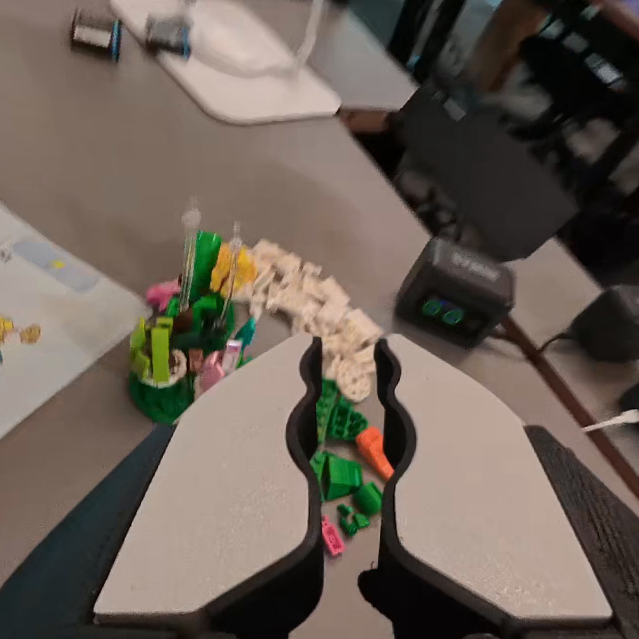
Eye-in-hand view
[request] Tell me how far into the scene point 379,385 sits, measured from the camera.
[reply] It's about 0.123 meters away.
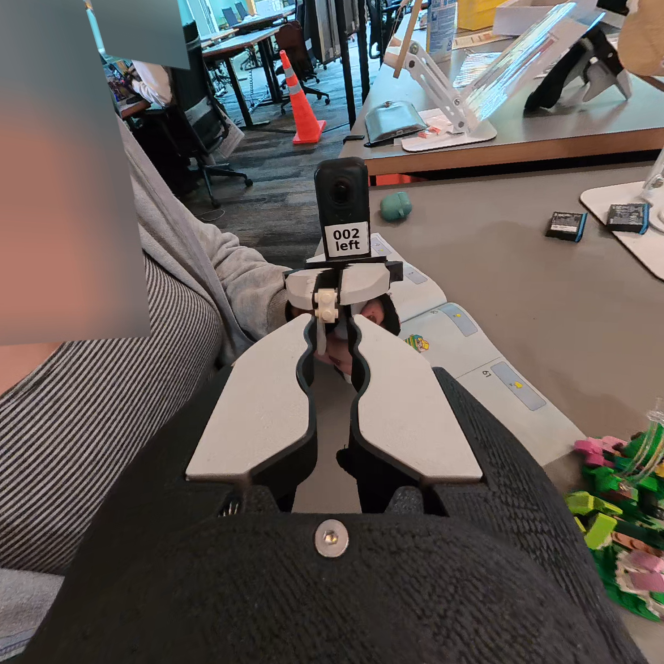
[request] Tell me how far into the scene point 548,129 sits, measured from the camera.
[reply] It's about 0.514 meters away.
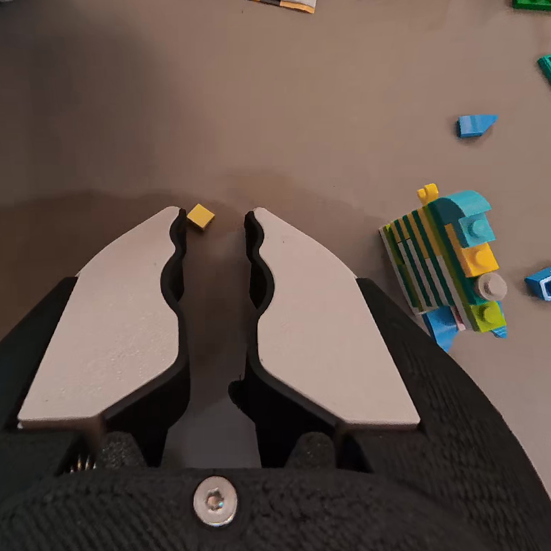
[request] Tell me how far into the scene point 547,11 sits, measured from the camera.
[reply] It's about 0.182 meters away.
